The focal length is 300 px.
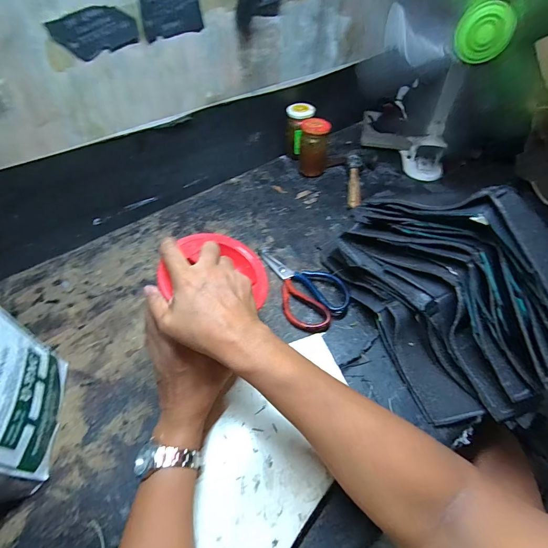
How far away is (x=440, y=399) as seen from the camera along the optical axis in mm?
382

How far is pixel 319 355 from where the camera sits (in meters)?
0.414

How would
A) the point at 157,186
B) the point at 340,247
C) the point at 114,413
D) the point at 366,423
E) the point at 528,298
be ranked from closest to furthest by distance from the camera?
the point at 366,423, the point at 528,298, the point at 114,413, the point at 340,247, the point at 157,186

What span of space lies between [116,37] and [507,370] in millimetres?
701

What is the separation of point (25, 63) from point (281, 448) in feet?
1.996

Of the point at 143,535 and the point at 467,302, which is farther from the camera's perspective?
the point at 467,302

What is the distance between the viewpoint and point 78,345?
17.60 inches

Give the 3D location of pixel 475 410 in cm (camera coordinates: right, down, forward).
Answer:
(24.4, 16.6, 36.8)

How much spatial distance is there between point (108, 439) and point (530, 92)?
949 millimetres

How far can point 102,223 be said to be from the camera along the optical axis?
62.8cm

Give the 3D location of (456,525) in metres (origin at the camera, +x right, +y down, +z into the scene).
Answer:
(0.129, 0.178, 0.215)

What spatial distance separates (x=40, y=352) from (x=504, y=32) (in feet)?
2.531

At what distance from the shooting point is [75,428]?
1.229 ft

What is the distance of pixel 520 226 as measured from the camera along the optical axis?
330 millimetres

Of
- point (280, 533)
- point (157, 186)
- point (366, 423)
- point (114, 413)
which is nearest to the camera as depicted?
point (366, 423)

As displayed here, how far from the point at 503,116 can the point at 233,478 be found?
2.707 feet

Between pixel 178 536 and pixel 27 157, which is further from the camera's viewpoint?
pixel 27 157

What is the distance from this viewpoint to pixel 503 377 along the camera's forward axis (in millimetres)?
346

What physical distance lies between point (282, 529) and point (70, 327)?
0.398 m

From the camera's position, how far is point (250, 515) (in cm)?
30.3

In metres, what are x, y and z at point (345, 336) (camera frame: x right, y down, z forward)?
(0.107, 0.093, 0.453)

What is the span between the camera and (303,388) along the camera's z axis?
0.830 feet

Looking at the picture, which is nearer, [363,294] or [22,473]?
[22,473]
